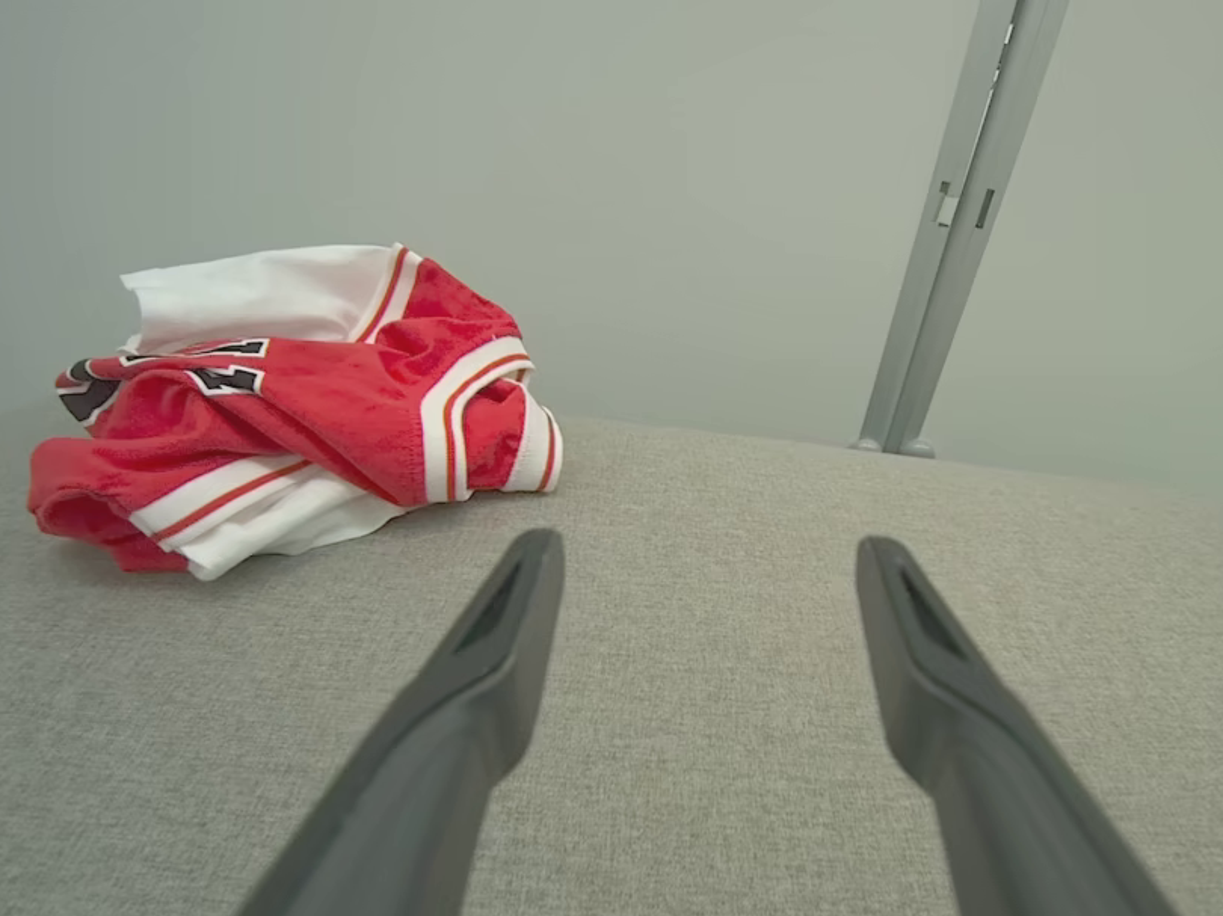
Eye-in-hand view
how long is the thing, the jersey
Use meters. 0.196
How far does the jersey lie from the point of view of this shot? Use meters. 0.262
